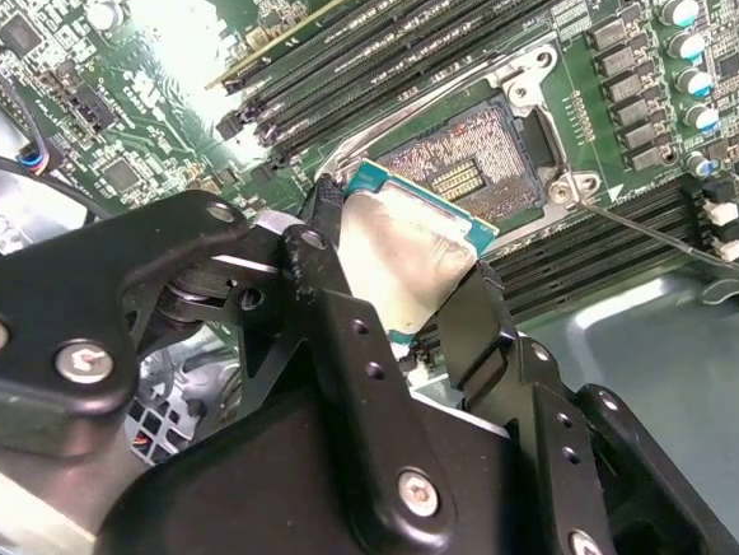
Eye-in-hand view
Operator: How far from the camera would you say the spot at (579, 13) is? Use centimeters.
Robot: 17.4 cm
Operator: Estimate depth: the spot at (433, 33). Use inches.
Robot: 7.0 in
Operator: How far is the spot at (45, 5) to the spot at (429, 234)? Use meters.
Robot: 0.159 m
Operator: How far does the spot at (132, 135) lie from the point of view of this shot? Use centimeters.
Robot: 20.1 cm
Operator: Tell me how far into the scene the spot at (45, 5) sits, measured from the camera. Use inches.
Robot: 6.9 in
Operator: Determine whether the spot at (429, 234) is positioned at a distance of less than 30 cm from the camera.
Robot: Yes
